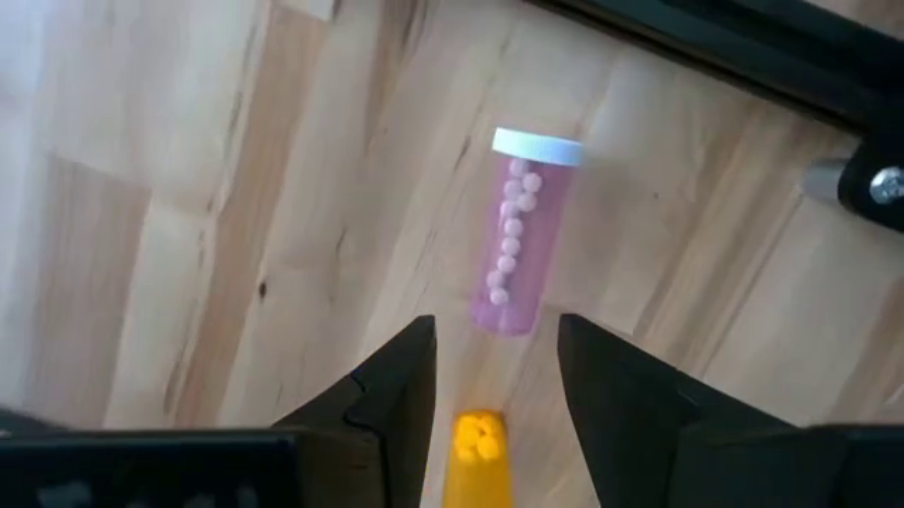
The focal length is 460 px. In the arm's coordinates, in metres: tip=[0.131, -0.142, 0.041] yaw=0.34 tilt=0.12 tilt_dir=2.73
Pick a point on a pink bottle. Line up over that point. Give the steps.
Pink bottle: pixel (541, 157)
Where the gripper would land: (504, 266)
Gap right in the image ≈ 0.010 m
Gap up in the image ≈ 0.038 m
Image right, in the arm's axes = (cos(yaw), sin(yaw)) = (cos(0.34), sin(0.34)) = (0.943, 0.333)
Image up, in the arm's axes = (-sin(yaw), cos(yaw)) = (-0.333, 0.943)
Move = gap right · image right + gap up · image up = 0.010 · (0.943, 0.333) + 0.038 · (-0.333, 0.943) = (-0.003, 0.039) m
Goal = tip + move = (0.131, -0.142) + (-0.003, 0.039) = (0.128, -0.103) m
Distance to move = √((-0.003)² + 0.039²) = 0.039 m
Already lined up (within 0.02 m)? 0.039 ≥ 0.02, so no
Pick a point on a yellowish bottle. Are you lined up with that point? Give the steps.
Yellowish bottle: pixel (478, 481)
Where the gripper would land: (504, 266)
Gap right in the image ≈ -0.007 m
Gap up in the image ≈ -0.068 m
Image right, in the arm's axes = (cos(yaw), sin(yaw)) = (cos(0.34), sin(0.34)) = (0.943, 0.333)
Image up, in the arm's axes = (-sin(yaw), cos(yaw)) = (-0.333, 0.943)
Move = gap right · image right + gap up · image up = -0.007 · (0.943, 0.333) + (-0.068) · (-0.333, 0.943) = (0.016, -0.066) m
Goal = tip + move = (0.131, -0.142) + (0.016, -0.066) = (0.147, -0.208) m
Distance to move = √(0.016² + (-0.066)²) = 0.068 m
Lined up (within 0.02 m)? 0.068 ≥ 0.02, so no
